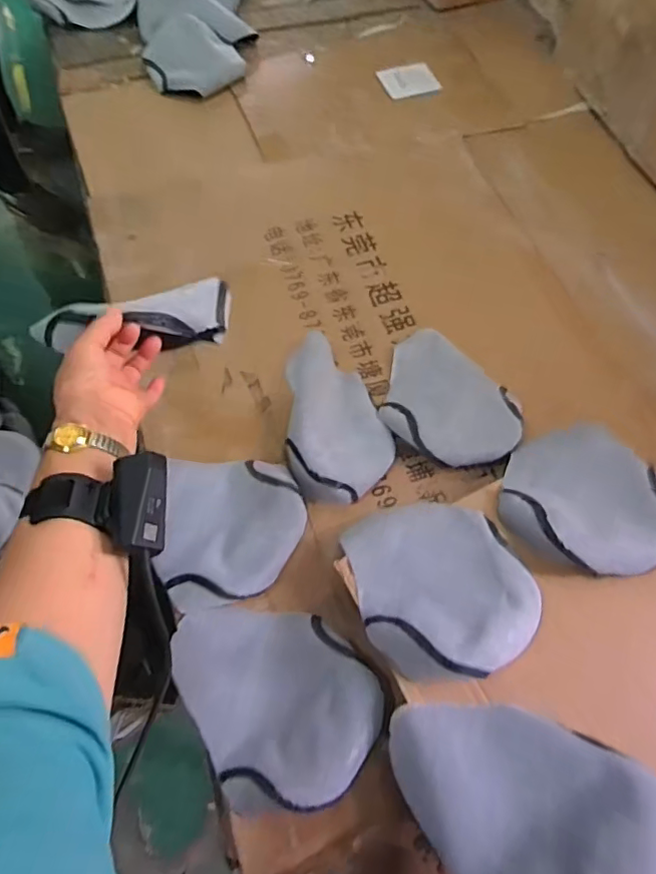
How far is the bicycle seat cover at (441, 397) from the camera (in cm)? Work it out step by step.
Endpoints: (394, 349), (514, 449)
Physical size ~ 25.3 cm
Size in pixels = sqrt((514 - 394)**2 + (449 - 349)**2) = 156 px
Focal length ~ 570 px
Depth = focal length * physical size / size in pixels = 570 * 25.3 / 156 = 92.4 cm
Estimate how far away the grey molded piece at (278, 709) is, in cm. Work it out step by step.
Endpoints: (179, 695), (384, 695)
Physical size ~ 25.1 cm
Size in pixels = 384 - 179 = 205 px
Depth = focal length * physical size / size in pixels = 570 * 25.1 / 205 = 69.8 cm
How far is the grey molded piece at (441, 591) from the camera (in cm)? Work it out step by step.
Endpoints: (348, 589), (540, 590)
Physical size ~ 23.4 cm
Size in pixels = sqrt((540 - 348)**2 + (590 - 589)**2) = 192 px
Depth = focal length * physical size / size in pixels = 570 * 23.4 / 192 = 69.5 cm
